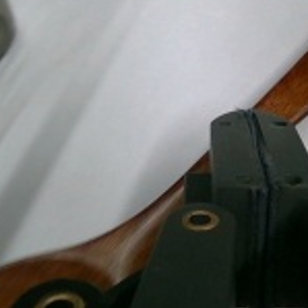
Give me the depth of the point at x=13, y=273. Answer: about 9.3 centimetres
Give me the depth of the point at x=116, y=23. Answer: about 15.6 centimetres
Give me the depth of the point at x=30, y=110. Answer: about 13.9 centimetres
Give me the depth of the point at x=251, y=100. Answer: about 14.1 centimetres
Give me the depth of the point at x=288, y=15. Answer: about 15.8 centimetres
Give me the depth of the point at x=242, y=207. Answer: about 7.5 centimetres
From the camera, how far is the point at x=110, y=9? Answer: about 15.9 centimetres
